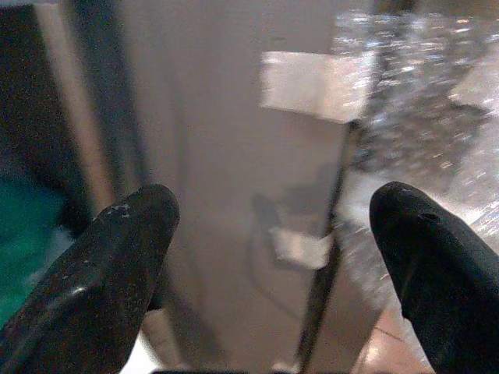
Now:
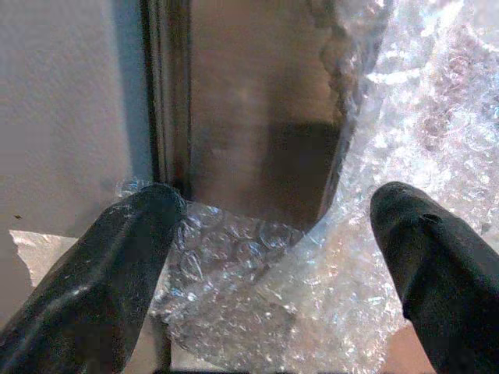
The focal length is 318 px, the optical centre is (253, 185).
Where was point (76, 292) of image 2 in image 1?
on the gripper
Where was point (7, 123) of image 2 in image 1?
out of view
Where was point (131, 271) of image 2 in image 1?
on the gripper
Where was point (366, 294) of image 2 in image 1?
out of view
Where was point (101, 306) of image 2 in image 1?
on the gripper
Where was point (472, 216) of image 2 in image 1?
out of view
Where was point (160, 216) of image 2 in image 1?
on the gripper
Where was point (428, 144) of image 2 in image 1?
out of view
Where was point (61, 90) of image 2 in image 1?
out of view
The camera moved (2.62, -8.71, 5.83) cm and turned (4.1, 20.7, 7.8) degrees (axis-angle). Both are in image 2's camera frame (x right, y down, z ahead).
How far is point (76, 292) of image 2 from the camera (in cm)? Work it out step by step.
Same point in image 1: it moves with the camera, so can't triangulate
Depth by eye ≈ 5.6 cm
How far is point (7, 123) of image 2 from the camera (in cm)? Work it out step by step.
Same point in image 1: out of view, so can't triangulate
Depth by eye ≈ 9.4 cm
